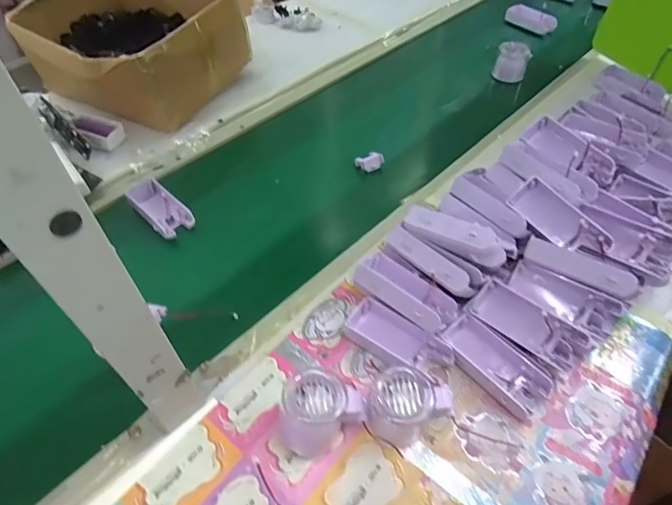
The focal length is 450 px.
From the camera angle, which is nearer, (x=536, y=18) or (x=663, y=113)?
(x=663, y=113)

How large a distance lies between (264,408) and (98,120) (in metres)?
0.53

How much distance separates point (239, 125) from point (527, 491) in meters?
0.64

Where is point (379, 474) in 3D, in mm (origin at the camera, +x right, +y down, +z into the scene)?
(39, 196, 398)

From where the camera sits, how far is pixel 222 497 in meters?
0.38

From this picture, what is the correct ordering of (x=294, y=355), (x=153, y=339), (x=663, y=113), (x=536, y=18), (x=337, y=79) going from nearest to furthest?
(x=153, y=339) → (x=294, y=355) → (x=663, y=113) → (x=337, y=79) → (x=536, y=18)

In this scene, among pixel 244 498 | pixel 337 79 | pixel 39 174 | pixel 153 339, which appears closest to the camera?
pixel 39 174

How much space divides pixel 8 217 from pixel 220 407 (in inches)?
10.87

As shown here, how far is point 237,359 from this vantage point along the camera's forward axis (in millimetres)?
472

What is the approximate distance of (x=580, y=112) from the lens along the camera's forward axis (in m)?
0.64

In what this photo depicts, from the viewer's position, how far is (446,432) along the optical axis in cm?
42.1

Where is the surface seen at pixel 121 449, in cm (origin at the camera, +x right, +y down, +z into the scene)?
(-19.8, 18.1, 41.4)

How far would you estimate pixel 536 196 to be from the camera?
19.62 inches

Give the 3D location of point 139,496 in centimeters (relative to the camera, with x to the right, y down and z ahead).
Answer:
(-16.5, 20.4, 37.6)

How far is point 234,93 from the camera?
789mm

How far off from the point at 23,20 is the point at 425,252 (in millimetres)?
790

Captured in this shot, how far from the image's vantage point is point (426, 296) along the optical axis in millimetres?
479

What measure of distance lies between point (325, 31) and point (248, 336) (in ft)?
2.47

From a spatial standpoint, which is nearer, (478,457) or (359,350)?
(478,457)

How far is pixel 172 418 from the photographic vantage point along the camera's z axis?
39.9 centimetres

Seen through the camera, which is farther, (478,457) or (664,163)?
(664,163)

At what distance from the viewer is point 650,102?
72.5cm

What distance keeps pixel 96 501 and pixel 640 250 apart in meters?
0.57
